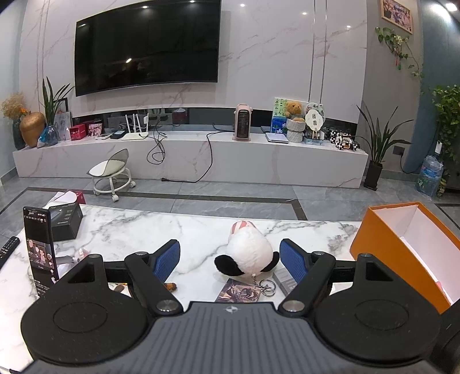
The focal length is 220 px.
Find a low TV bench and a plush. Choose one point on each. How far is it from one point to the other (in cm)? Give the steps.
Low TV bench: at (187, 158), depth: about 144.6 cm
Plush: at (248, 255), depth: about 33.1 cm
Gap in the image plane: about 46.8 cm
Depth gap = 144.6 - 33.1 = 111.5 cm
Total distance = sqrt(gap in the image plane^2 + depth gap^2) = sqrt(46.8^2 + 111.5^2) = 120.9 cm
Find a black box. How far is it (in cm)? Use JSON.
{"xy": [64, 221], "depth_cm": 38.2}
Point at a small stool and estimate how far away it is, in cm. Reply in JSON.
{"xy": [110, 172], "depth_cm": 120.3}
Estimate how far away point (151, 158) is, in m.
1.442
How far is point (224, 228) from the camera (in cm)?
47.9
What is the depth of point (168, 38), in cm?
116.1
